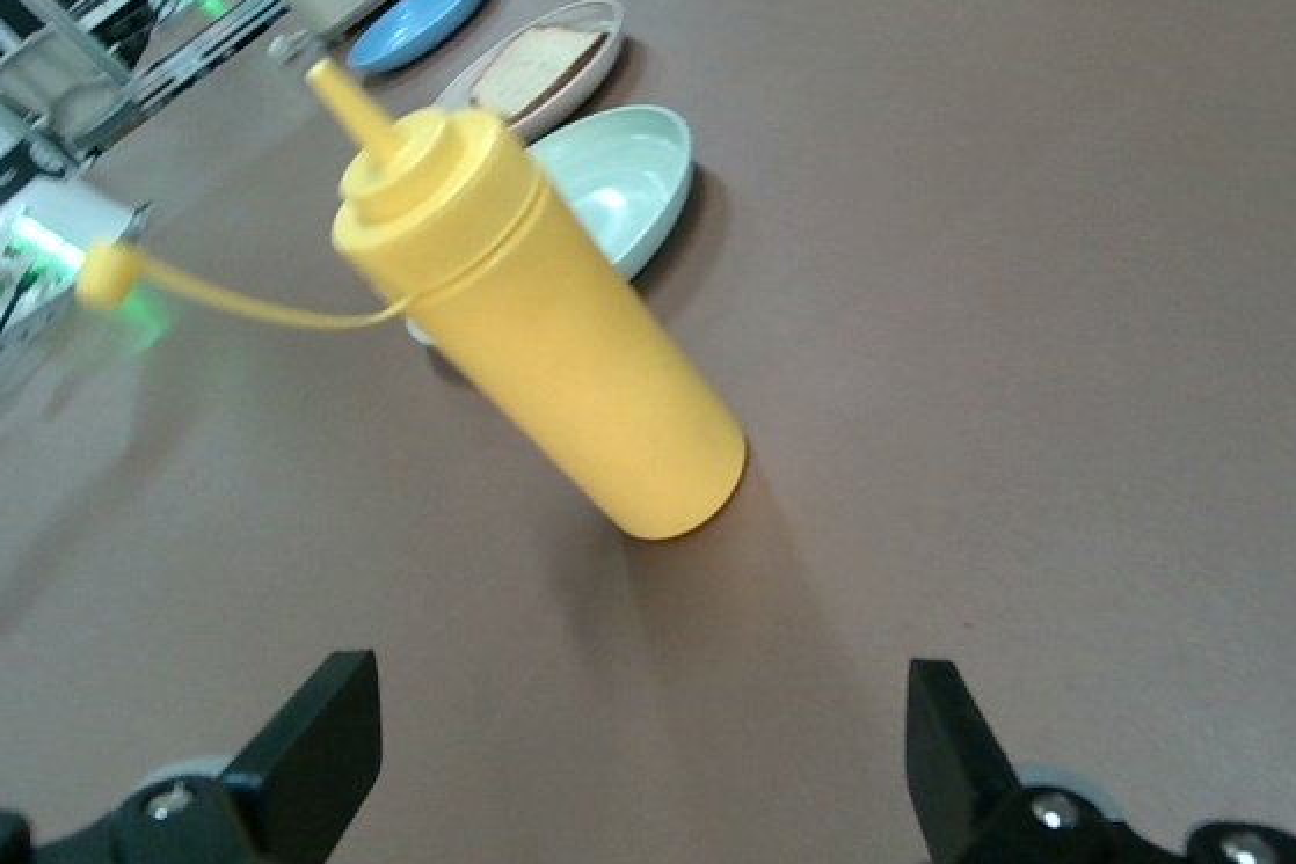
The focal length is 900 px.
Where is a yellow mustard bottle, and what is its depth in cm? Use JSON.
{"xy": [455, 221], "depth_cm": 24.6}
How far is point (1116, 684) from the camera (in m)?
0.23
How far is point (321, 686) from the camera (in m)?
0.13
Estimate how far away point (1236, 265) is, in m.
0.30
